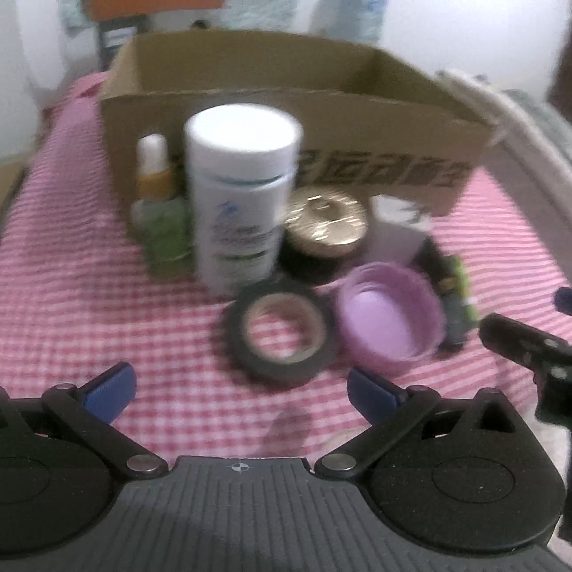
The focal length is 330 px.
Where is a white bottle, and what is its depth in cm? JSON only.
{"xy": [241, 148], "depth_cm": 12.7}
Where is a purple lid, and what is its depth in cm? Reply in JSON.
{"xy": [390, 316], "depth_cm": 19.9}
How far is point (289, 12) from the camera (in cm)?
124.1
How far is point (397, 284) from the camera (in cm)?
20.4
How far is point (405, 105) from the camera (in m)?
0.172
